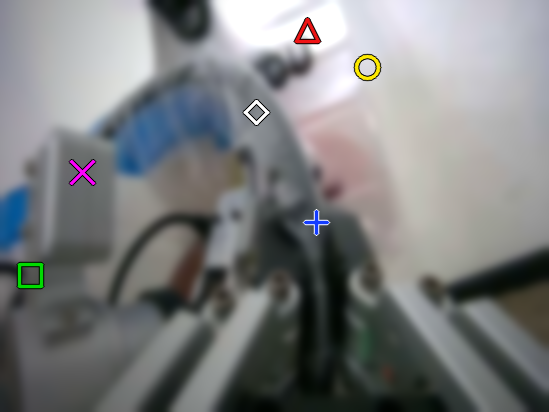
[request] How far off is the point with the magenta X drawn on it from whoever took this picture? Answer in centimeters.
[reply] about 11.6 centimetres
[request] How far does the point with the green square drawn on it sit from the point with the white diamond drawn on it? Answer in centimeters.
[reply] about 10.4 centimetres
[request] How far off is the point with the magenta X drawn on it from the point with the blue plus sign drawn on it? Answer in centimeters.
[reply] about 9.8 centimetres
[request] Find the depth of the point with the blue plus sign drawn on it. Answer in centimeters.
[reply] about 11.0 centimetres
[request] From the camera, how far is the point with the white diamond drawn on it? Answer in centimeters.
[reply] about 11.6 centimetres
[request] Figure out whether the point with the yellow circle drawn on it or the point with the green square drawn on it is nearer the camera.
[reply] the point with the green square drawn on it
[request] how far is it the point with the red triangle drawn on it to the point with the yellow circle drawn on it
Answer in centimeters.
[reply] about 9.6 centimetres
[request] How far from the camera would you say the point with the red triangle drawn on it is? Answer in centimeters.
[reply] about 30.7 centimetres
